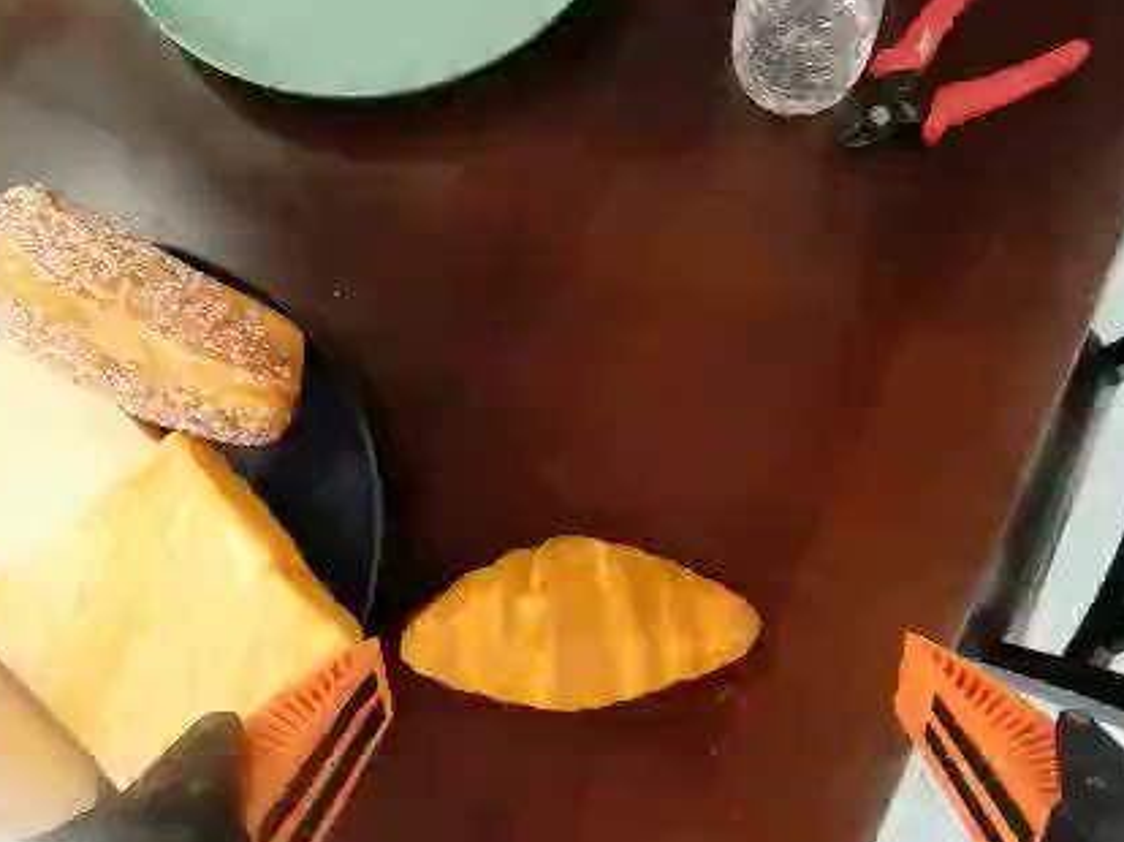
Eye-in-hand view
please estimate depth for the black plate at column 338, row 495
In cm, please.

approximately 28.1 centimetres

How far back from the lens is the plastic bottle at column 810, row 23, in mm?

approximately 251 millimetres

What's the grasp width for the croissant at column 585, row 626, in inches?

approximately 2.6 inches

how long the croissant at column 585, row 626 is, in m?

approximately 0.141 metres

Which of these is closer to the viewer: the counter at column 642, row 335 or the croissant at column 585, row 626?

the croissant

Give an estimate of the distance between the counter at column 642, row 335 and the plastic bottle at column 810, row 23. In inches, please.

approximately 5.3 inches

